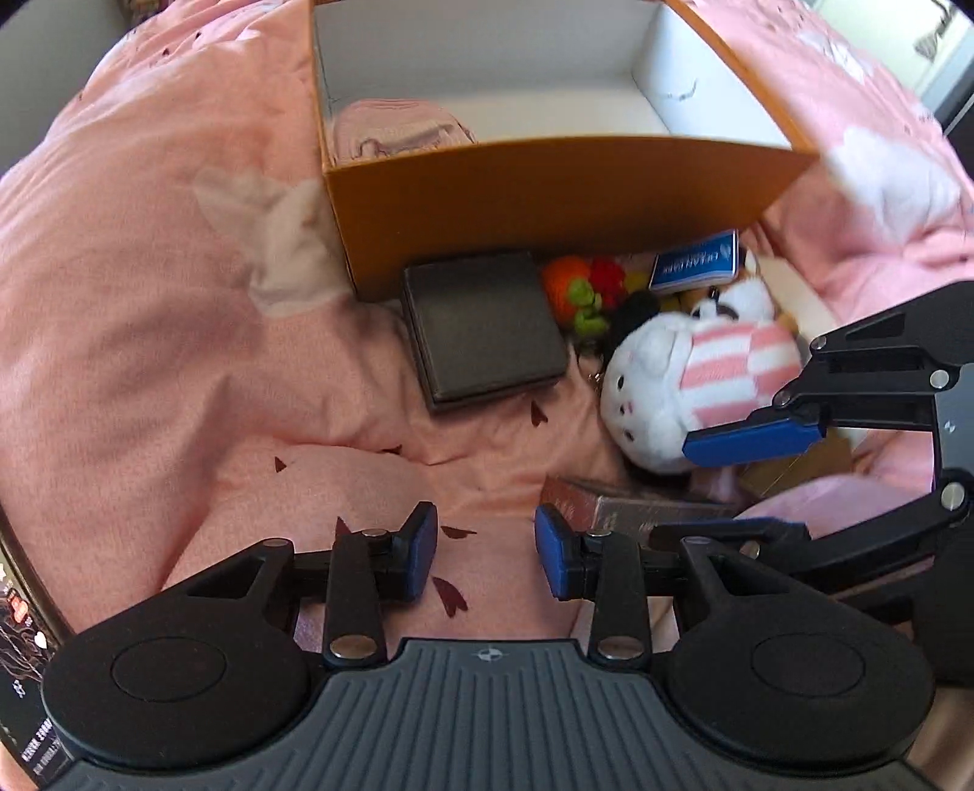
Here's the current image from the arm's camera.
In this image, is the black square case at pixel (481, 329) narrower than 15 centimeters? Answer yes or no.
yes

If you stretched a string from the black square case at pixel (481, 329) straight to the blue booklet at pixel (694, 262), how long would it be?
12.4 centimeters

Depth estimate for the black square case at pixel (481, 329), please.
20.5 centimeters

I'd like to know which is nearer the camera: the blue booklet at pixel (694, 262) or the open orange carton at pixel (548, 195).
the open orange carton

